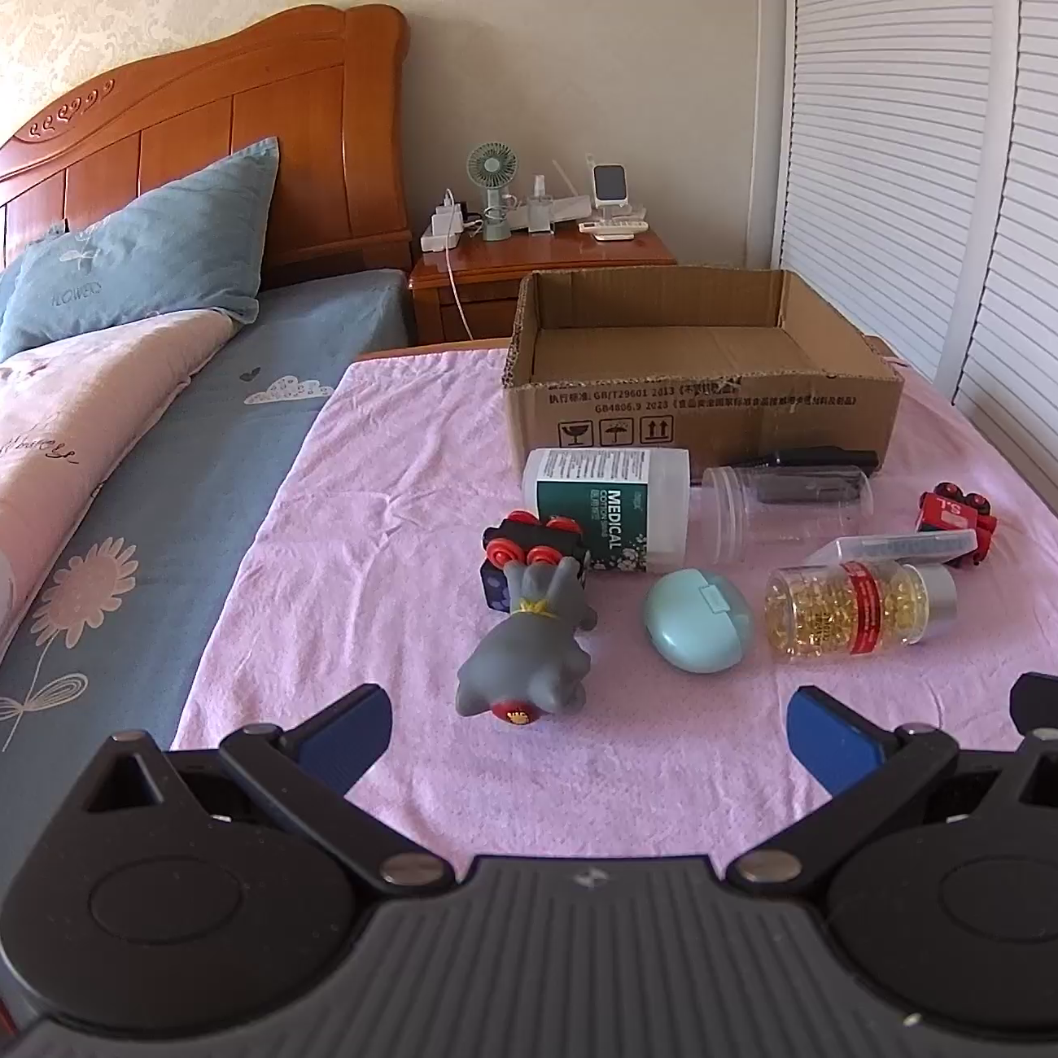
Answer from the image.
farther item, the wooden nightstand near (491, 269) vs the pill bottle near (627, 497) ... The wooden nightstand.
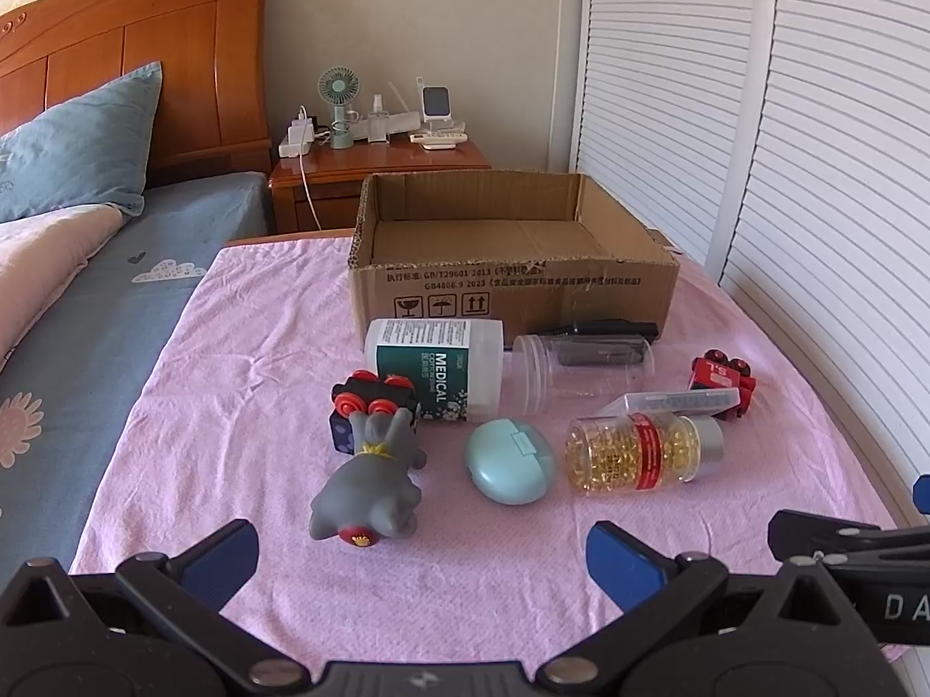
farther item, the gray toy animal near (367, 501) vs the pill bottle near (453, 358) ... The pill bottle.
